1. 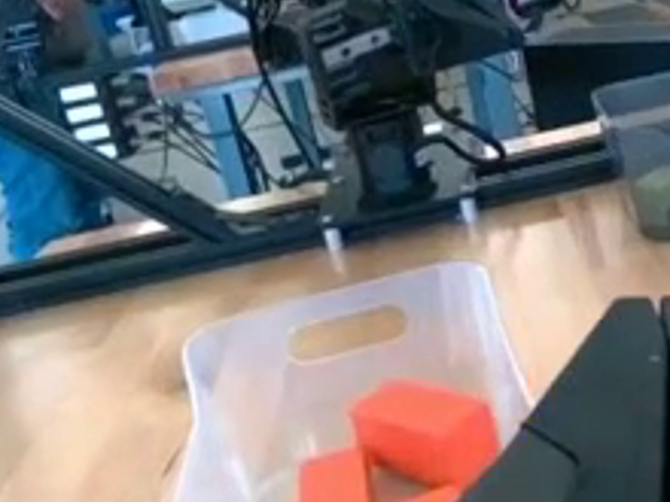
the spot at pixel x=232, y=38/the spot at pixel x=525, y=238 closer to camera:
The spot at pixel x=525, y=238
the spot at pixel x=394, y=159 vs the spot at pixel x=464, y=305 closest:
The spot at pixel x=464, y=305
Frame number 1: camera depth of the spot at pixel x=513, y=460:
68 mm
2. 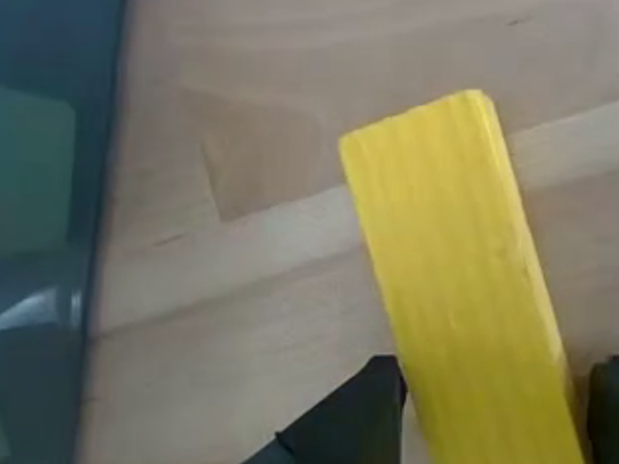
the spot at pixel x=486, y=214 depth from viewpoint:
94 mm
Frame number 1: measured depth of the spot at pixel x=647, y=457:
66 mm
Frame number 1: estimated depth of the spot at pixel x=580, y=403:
75 mm
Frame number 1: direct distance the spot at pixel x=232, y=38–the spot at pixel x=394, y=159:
1407 mm
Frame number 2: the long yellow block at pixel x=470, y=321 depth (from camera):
95 mm
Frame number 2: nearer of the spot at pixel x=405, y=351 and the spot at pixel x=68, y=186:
The spot at pixel x=405, y=351
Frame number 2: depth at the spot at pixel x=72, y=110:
127 mm
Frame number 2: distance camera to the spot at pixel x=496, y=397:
93 mm
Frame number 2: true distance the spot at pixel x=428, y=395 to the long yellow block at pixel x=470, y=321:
14 mm
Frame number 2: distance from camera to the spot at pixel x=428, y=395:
98 mm
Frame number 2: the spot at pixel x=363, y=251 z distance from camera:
111 mm
